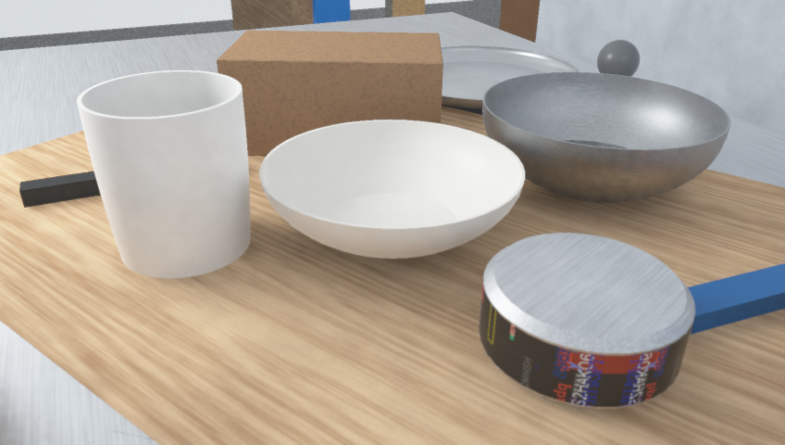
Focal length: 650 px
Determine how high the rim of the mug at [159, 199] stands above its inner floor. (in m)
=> Approximately 0.083 m.
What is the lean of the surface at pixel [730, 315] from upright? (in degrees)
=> Approximately 0 deg.
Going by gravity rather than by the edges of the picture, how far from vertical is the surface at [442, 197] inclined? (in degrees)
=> Approximately 59 deg.
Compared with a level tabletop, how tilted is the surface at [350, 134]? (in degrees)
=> Approximately 70 deg.
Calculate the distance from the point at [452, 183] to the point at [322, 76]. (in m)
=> Approximately 0.119 m.
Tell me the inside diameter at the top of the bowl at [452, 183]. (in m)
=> Approximately 0.140 m.
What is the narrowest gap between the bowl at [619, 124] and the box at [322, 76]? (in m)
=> Approximately 0.029 m.
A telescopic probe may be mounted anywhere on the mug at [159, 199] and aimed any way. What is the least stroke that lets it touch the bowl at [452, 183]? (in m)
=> Approximately 0.006 m.
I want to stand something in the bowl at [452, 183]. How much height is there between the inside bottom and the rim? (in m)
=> Approximately 0.036 m.
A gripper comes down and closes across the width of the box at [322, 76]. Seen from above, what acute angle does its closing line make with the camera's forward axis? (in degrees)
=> Approximately 2 deg.
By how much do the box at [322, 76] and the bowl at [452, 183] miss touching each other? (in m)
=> Approximately 0.032 m.
